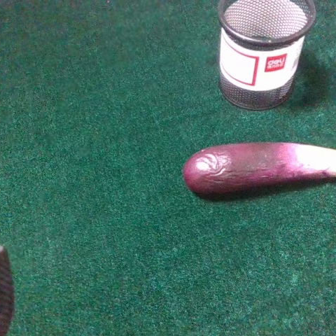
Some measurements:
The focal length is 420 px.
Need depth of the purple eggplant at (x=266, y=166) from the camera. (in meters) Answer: approximately 0.376m
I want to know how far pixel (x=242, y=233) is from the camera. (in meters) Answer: approximately 0.384m
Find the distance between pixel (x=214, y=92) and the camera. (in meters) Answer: approximately 0.472m
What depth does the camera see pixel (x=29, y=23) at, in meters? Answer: approximately 0.554m
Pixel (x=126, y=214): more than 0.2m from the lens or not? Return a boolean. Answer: true
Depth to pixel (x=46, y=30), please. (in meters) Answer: approximately 0.545m
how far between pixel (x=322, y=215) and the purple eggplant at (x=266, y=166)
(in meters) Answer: approximately 0.069m
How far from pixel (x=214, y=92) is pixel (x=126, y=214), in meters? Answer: approximately 0.171m
